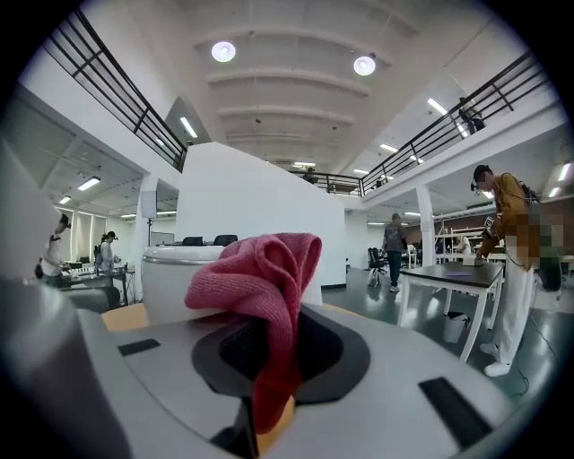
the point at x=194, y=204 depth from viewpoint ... 285.5 centimeters
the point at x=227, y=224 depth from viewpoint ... 291.4 centimeters
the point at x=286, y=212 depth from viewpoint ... 307.7 centimeters
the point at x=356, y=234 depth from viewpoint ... 600.2 centimeters
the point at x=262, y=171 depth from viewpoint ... 307.4 centimeters
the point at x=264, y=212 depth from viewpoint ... 301.9 centimeters
